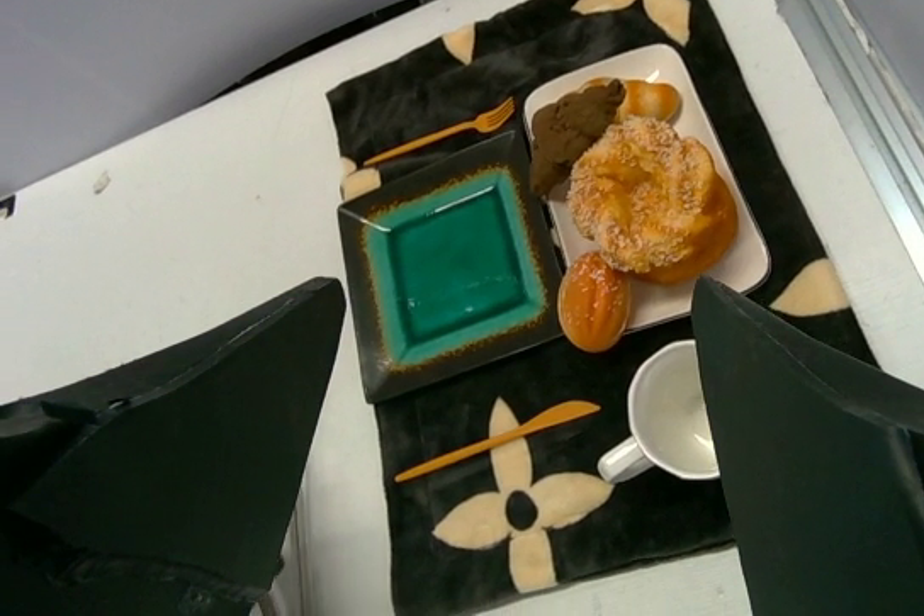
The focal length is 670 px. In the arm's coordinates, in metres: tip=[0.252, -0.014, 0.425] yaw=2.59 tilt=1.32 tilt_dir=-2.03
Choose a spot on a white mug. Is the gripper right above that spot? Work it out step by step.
White mug: at (670, 438)
Going straight down, the gripper lands at: (711, 445)
Error right in the image ≈ -0.019 m
Error up in the image ≈ -0.002 m
Image right, in the arm's axes = (cos(yaw), sin(yaw)) = (cos(2.59), sin(2.59)) = (-0.852, 0.524)
Image up, in the arm's axes = (-sin(yaw), cos(yaw)) = (-0.524, -0.852)
Move = error right × image right + error up × image up = -0.019 × (-0.852, 0.524) + (-0.002) × (-0.524, -0.852) = (0.017, -0.008) m
Target = tip + move = (0.252, -0.014) + (0.017, -0.008) = (0.269, -0.022) m
Length of the move = √(0.017² + (-0.008)²) = 0.019 m
Lined up (within 0.02 m)? 0.019 < 0.02, so yes
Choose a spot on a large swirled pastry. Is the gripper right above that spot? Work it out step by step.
Large swirled pastry: at (651, 199)
Going straight down, the gripper lands at: (711, 445)
Error right in the image ≈ -0.022 m
Error up in the image ≈ 0.172 m
Image right, in the arm's axes = (cos(yaw), sin(yaw)) = (cos(2.59), sin(2.59)) = (-0.852, 0.524)
Image up, in the arm's axes = (-sin(yaw), cos(yaw)) = (-0.524, -0.852)
Move = error right × image right + error up × image up = -0.022 × (-0.852, 0.524) + 0.172 × (-0.524, -0.852) = (-0.071, -0.158) m
Target = tip + move = (0.252, -0.014) + (-0.071, -0.158) = (0.181, -0.172) m
Length of the move = √((-0.071)² + (-0.158)²) = 0.173 m
Lined up (within 0.02 m)? 0.173 ≥ 0.02, so no
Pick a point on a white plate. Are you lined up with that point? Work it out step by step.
White plate: at (741, 268)
Going straight down, the gripper lands at: (711, 445)
Error right in the image ≈ 0.035 m
Error up in the image ≈ 0.130 m
Image right, in the arm's axes = (cos(yaw), sin(yaw)) = (cos(2.59), sin(2.59)) = (-0.852, 0.524)
Image up, in the arm's axes = (-sin(yaw), cos(yaw)) = (-0.524, -0.852)
Move = error right × image right + error up × image up = 0.035 × (-0.852, 0.524) + 0.130 × (-0.524, -0.852) = (-0.098, -0.092) m
Target = tip + move = (0.252, -0.014) + (-0.098, -0.092) = (0.154, -0.106) m
Length of the move = √((-0.098)² + (-0.092)²) = 0.134 m
Lined up (within 0.02 m)? 0.134 ≥ 0.02, so no
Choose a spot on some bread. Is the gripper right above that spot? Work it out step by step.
Bread: at (595, 292)
Going straight down, the gripper lands at: (711, 445)
Error right in the image ≈ -0.071 m
Error up in the image ≈ 0.106 m
Image right, in the arm's axes = (cos(yaw), sin(yaw)) = (cos(2.59), sin(2.59)) = (-0.852, 0.524)
Image up, in the arm's axes = (-sin(yaw), cos(yaw)) = (-0.524, -0.852)
Move = error right × image right + error up × image up = -0.071 × (-0.852, 0.524) + 0.106 × (-0.524, -0.852) = (0.005, -0.128) m
Target = tip + move = (0.252, -0.014) + (0.005, -0.128) = (0.257, -0.142) m
Length of the move = √(0.005² + (-0.128)²) = 0.128 m
Lined up (within 0.02 m)? 0.128 ≥ 0.02, so no
